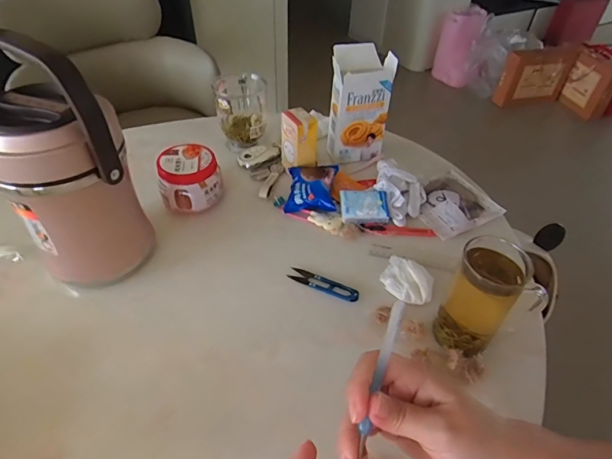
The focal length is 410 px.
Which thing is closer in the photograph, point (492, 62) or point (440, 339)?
point (440, 339)

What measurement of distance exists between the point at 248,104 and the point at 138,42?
2.677ft

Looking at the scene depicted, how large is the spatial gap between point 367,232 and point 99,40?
1.162 meters

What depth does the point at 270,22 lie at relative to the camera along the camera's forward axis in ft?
6.003

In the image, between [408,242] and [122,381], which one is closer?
[122,381]

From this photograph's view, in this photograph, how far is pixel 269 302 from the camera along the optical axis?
525 mm

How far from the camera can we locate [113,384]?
453 millimetres

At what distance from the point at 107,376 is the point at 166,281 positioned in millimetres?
131

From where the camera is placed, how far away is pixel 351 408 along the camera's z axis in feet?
0.825

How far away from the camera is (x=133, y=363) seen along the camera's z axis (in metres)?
0.468

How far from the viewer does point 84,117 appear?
0.394 meters

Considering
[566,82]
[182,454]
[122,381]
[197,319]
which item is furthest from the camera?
[566,82]

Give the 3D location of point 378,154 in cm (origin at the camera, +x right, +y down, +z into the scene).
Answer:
(13.8, -14.2, 75.8)

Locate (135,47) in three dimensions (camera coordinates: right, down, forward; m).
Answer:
(-0.543, -0.583, 1.339)

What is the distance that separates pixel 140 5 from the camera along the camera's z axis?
50.52 inches

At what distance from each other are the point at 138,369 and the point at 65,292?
0.517ft

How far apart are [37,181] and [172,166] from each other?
206 mm

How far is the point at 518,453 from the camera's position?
0.271 m

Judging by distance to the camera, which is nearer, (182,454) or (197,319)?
(182,454)

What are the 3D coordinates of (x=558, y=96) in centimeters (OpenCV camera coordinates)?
(147.2, -77.3, 227.4)

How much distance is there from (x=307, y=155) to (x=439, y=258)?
0.277 meters

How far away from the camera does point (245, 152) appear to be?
2.427ft

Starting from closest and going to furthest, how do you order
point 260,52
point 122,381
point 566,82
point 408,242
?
point 122,381, point 408,242, point 260,52, point 566,82
